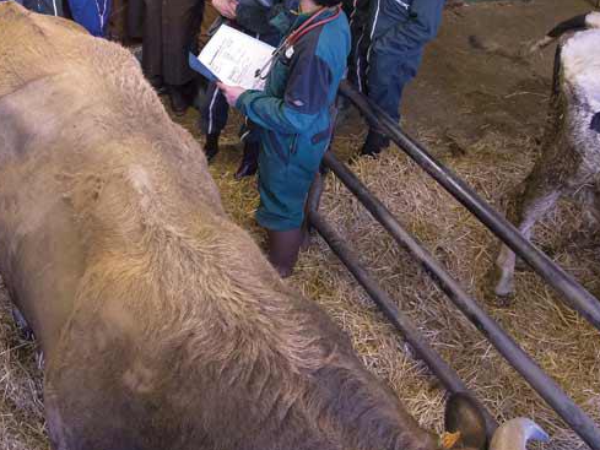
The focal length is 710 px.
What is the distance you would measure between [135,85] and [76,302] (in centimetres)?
129

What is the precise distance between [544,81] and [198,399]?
6.61 meters

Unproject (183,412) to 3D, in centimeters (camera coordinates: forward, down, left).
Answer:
(237, 63, 40)

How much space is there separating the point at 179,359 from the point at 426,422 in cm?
187

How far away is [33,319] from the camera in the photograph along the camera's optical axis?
2952 millimetres

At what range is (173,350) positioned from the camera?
2.38 m

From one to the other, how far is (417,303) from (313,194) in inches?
37.7

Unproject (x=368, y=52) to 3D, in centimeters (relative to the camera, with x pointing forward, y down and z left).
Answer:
(531, -124, -44)

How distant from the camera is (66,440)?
2596 millimetres

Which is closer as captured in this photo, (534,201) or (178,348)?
(178,348)

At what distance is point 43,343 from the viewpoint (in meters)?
2.85

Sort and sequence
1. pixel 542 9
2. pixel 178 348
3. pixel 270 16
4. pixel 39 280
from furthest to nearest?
pixel 542 9 → pixel 270 16 → pixel 39 280 → pixel 178 348

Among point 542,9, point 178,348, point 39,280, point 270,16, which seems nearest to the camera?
point 178,348

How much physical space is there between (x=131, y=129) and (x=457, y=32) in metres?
6.40

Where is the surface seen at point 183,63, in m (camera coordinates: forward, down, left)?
(5.97, -1.38, 1.02)

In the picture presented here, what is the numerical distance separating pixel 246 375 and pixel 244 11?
10.5 feet

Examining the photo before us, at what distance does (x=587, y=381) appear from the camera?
4422 millimetres

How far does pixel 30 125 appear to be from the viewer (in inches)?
125

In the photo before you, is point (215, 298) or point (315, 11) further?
point (315, 11)

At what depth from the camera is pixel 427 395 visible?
3989mm

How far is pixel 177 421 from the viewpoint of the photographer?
238 centimetres

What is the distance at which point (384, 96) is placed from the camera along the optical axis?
537cm

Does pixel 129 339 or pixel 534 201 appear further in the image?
pixel 534 201
